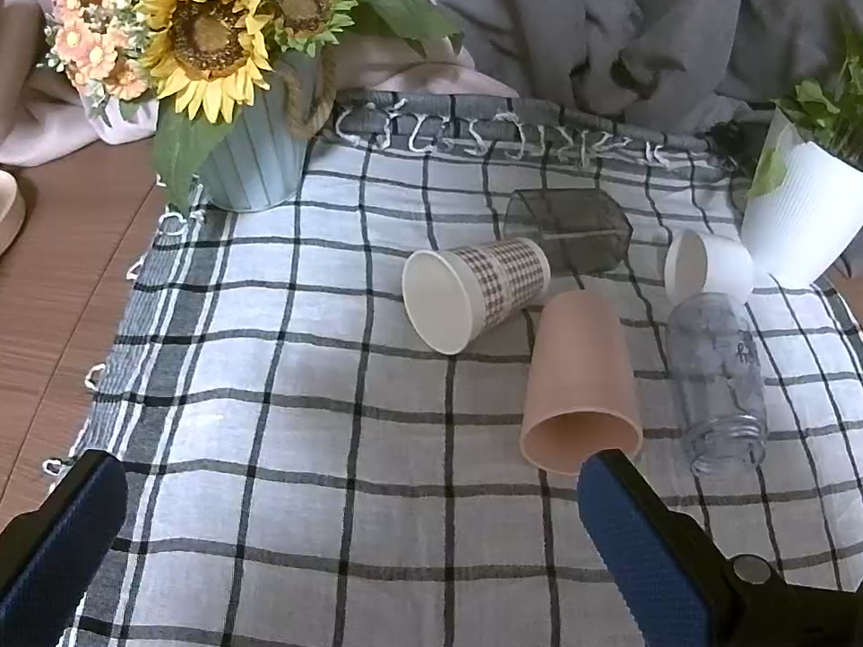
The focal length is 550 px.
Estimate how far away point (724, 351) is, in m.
0.30
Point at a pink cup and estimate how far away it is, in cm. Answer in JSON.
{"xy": [580, 407], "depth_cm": 27.7}
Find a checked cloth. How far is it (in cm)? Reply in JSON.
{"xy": [346, 621], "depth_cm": 26.3}
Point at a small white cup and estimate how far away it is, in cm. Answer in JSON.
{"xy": [460, 293], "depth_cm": 35.1}
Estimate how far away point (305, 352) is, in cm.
39.0
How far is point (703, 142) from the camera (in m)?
0.53
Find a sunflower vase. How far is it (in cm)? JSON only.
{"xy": [256, 168], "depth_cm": 46.4}
